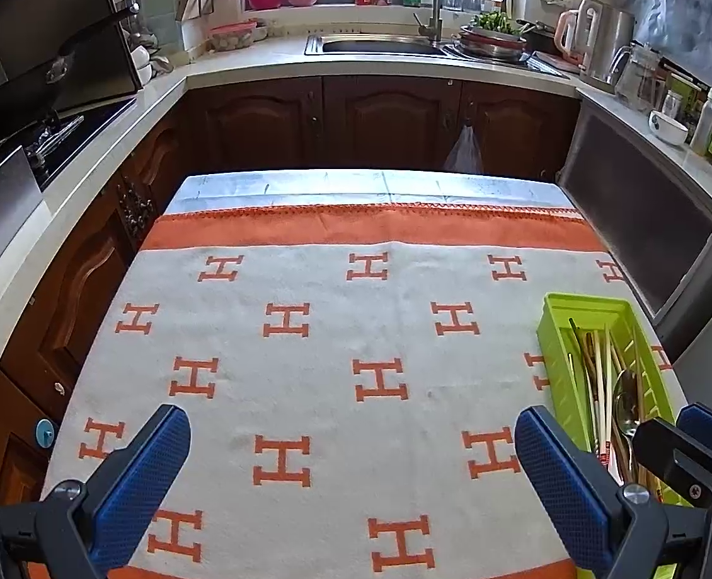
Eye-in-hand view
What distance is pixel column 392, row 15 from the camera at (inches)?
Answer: 46.0
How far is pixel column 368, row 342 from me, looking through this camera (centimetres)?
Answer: 37.2
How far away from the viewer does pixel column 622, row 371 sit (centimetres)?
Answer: 33.6
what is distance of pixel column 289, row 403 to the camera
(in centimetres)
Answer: 32.3
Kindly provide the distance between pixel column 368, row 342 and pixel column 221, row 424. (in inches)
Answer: 6.2
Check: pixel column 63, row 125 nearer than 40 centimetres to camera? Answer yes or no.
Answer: No.
